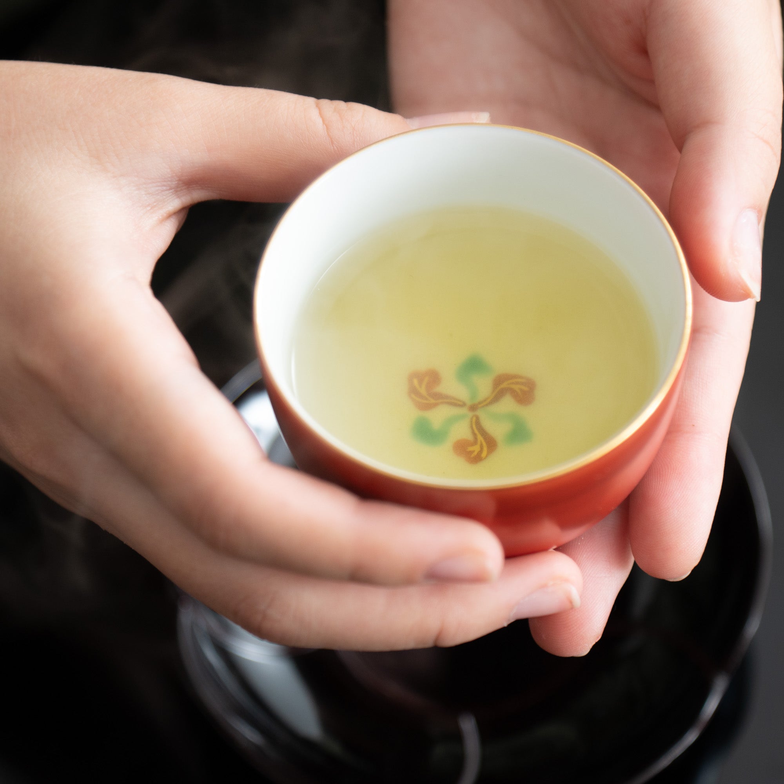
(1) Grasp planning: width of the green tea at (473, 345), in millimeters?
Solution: About 73 mm across.
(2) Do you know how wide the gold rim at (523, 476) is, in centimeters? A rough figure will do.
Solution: About 7 cm.
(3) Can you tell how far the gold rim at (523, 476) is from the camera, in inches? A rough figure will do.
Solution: 7 in or so.
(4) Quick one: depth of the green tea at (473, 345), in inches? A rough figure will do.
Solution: Depth: 9 in.
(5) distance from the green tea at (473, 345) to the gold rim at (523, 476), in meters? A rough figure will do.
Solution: Approximately 0.06 m.
